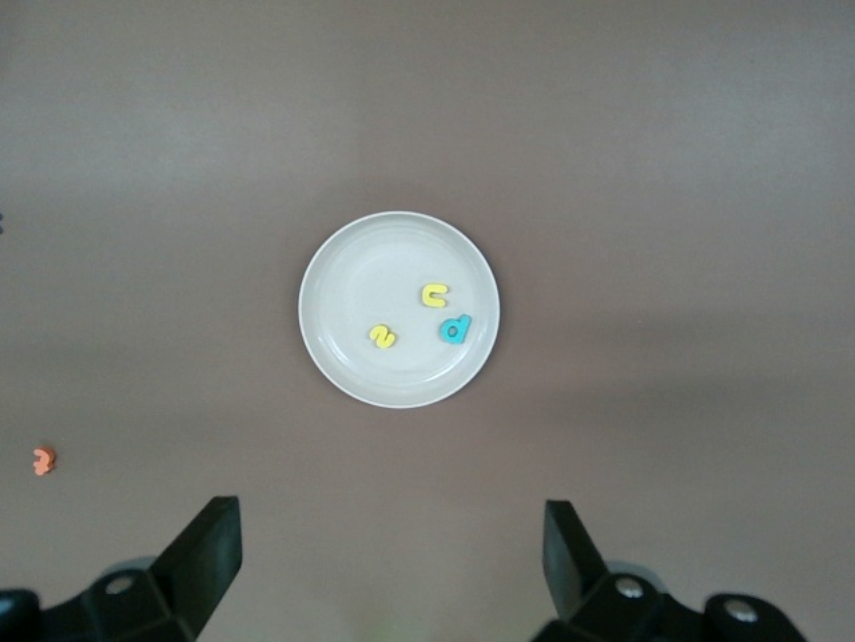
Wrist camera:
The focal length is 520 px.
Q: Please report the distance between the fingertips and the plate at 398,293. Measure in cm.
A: 37.5 cm.
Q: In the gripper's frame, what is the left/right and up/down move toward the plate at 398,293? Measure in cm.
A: Left 1.8 cm / up 4.7 cm.
